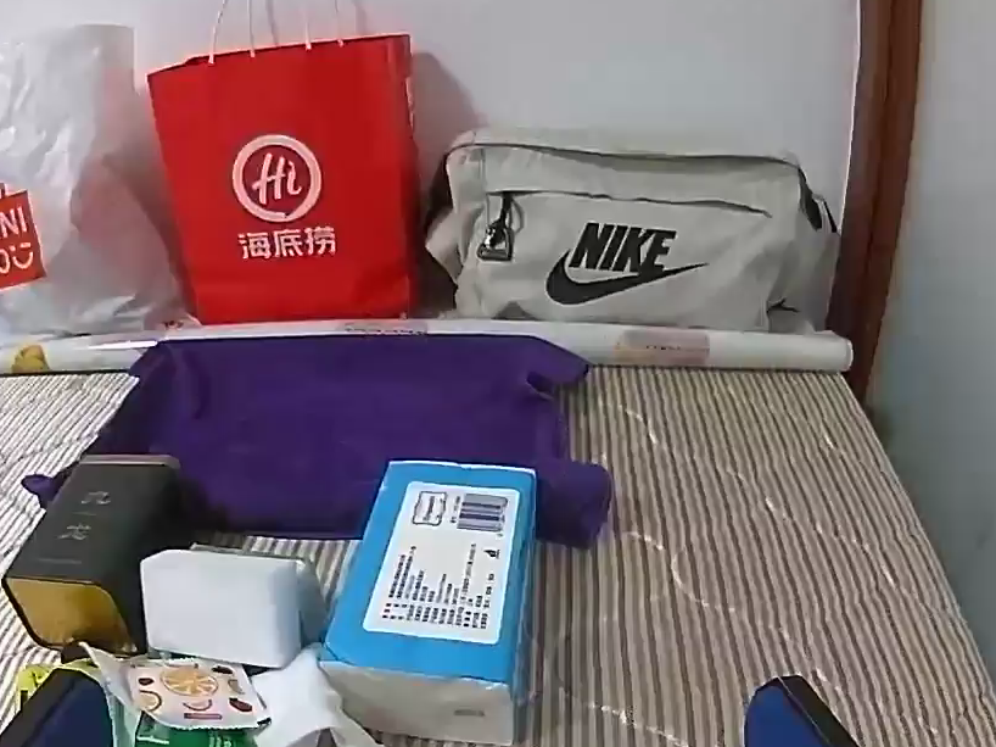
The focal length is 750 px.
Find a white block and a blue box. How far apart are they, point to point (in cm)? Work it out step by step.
White block: pixel (213, 603), depth ≈ 36.4 cm
Blue box: pixel (429, 614), depth ≈ 35.0 cm
Difference in the image plane ≈ 10.9 cm
Depth difference = 36.4 − 35.0 = 1.4 cm
Straight-line distance = √(difference in the image plane² + depth difference²) = √(10.9² + 1.4²) = 11.0 cm
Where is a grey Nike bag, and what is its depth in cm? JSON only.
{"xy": [558, 224], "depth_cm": 63.0}
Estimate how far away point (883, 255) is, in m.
0.696
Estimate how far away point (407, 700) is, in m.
0.338
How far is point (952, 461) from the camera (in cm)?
59.3
